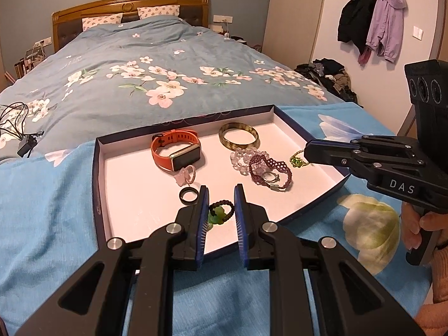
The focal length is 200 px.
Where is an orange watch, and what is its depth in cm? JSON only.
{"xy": [187, 156], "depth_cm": 23.3}
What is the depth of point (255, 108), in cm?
32.8
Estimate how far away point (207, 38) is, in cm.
137.6
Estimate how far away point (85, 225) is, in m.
0.154
